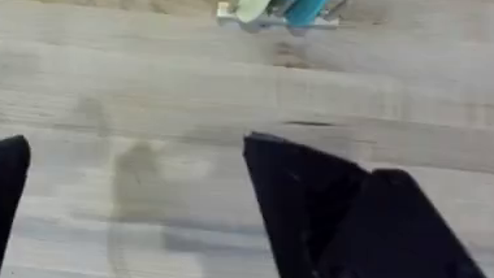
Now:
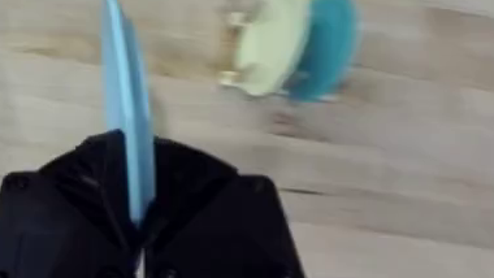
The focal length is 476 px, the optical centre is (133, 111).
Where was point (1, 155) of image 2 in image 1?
[2, 99]
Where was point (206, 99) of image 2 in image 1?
[203, 33]
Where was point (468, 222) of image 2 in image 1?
out of view
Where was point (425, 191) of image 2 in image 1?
[448, 118]
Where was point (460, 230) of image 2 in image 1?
[490, 158]
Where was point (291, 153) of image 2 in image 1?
[297, 84]
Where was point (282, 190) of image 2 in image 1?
[288, 122]
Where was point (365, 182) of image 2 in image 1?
[380, 111]
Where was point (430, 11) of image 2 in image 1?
out of view
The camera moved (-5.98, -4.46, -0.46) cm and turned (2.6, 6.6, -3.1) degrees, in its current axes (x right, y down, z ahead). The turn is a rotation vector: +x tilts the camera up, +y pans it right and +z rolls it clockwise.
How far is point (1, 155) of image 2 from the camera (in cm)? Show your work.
In image 1: (2, 99)
Lens distortion: small
Corrected for the turn = (2, 99) rotated by (-2.6, -6.6, 3.1) degrees = (-59, 112)
Shift in x = -59 − 1 = -60 px
Pixels from centre = -59 − 133 = -192 px
Depth = (focal length × move right − pixels from centre × move ahead) / shift = (476 × (-5.98) − (-192) × (-0.46)) / (-60) = (-2846.48 − 88.32) / (-60) = -2934.8 / (-60) = 48.9 cm
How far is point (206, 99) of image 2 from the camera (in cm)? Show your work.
In image 1: (203, 33)
Lens distortion: small
Corrected for the turn = (203, 33) rotated by (-2.6, -6.6, 3.1) degrees = (151, 58)
Shift in x = 151 − 206 = -55 px
Pixels from centre = 151 − 133 = 18 px
Depth = (focal length × move right − pixels from centre × move ahead) / shift = (476 × (-5.98) − 18 × (-0.46)) / (-55) = (-2846.48 − (-8.28)) / (-55) = -2838.2 / (-55) = 51.6 cm
